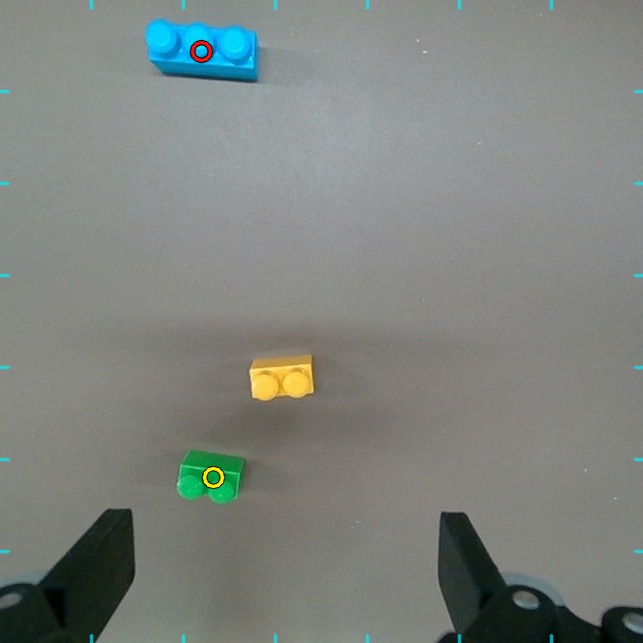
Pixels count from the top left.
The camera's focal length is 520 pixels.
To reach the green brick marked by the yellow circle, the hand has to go left.
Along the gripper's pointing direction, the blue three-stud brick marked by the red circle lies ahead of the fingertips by 0.309 meters.
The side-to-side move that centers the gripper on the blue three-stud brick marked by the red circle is 0.094 meters to the left.
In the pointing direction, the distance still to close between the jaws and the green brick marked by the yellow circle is 0.357 meters.
